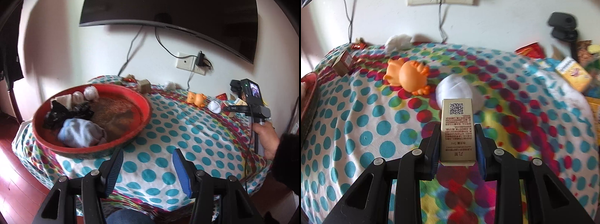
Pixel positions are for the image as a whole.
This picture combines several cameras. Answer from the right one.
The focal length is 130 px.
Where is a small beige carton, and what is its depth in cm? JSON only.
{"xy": [457, 131], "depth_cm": 10.4}
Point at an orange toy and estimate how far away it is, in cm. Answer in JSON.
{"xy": [409, 75], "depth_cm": 18.3}
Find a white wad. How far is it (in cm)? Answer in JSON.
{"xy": [397, 41], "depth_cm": 29.6}
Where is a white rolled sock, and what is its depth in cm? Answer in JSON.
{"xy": [455, 88], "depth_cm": 16.0}
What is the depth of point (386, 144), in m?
0.146
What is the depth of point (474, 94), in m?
0.166
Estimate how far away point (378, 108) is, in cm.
18.6
